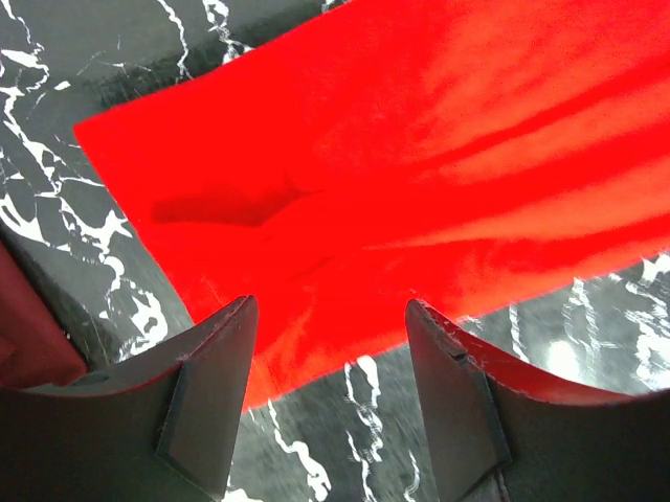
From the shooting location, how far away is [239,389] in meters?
0.13

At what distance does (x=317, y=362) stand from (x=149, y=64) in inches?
6.73

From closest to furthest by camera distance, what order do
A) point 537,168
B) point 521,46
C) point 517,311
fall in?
point 521,46
point 537,168
point 517,311

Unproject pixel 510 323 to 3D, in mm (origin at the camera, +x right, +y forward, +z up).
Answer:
(106, 249, -42)

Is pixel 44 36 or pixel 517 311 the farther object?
pixel 517 311

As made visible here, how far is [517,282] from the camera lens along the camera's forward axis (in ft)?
0.77

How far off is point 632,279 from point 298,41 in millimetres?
239

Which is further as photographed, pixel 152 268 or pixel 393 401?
pixel 393 401

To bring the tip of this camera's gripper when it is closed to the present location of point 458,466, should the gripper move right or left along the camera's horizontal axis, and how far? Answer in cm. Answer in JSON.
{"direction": "right", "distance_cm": 2.9}

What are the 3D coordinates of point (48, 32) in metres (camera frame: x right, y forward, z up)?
(-0.117, 0.165, 0.091)

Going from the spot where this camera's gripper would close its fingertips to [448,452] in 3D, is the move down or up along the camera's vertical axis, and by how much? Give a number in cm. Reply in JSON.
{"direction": "down", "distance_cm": 2.9}

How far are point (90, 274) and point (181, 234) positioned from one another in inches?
2.02

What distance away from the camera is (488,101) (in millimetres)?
197

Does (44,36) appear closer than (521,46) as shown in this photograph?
Yes

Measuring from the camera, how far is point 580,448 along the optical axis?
5.1 cm

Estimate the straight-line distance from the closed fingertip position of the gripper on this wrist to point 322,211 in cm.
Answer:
6.9

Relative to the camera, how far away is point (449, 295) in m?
0.23

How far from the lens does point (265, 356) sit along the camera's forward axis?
226 mm

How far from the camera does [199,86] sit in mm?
177

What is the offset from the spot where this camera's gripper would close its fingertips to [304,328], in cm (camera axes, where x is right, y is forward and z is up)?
(-1.6, 7.7, -2.2)

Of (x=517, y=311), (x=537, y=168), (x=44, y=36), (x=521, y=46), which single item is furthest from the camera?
(x=517, y=311)

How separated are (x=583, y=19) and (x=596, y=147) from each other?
63 mm

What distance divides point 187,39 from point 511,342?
24.1 cm

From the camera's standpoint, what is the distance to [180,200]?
19.0 cm

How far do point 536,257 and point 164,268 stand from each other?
0.20 metres

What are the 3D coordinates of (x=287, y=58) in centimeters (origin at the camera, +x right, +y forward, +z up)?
(-2.2, 17.8, 8.7)

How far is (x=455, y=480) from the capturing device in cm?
9.2
